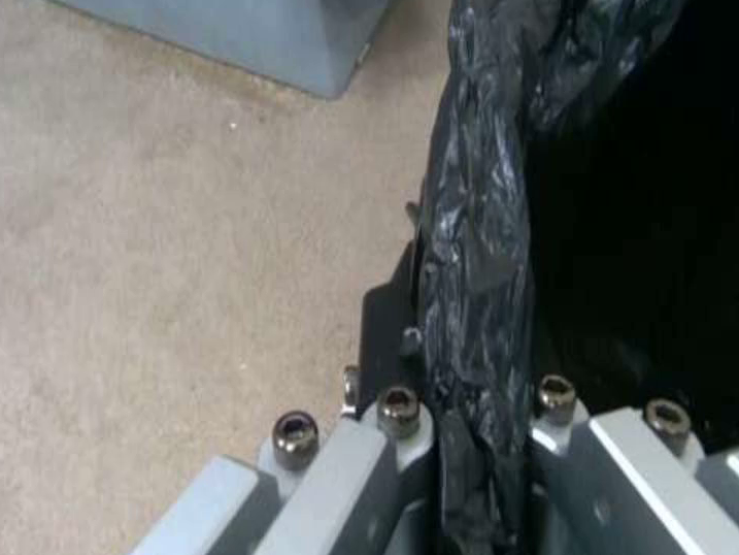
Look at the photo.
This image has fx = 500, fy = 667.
Input: I need to know which of pixel 37,466 and pixel 82,97 is farther from the camera.
Output: Pixel 82,97.
Input: From where this photo was taken, how far away is pixel 11,386? Roughly is fine.
Output: 446 millimeters.
Input: what depth is pixel 202,122 at
Roughly is fine.
Output: 552 millimeters.
Input: At what distance from the camera does pixel 7,255 appear? Roughly is fine.
Output: 505 millimeters.
Input: Roughly how far is pixel 7,255 from pixel 11,386 in the actual scene? Roughly is fine.
Output: 116 millimeters.
Input: Tell me the distance from the viewpoint to pixel 7,370. Roughly is fine.
Output: 452 millimeters.
Input: Give an estimate of the distance between pixel 37,466 and pixel 7,370. Roughly is fine.
Output: 84 millimeters.
Input: How far does the camera sit from pixel 307,298? Roughly is fine.
Output: 453 millimeters.
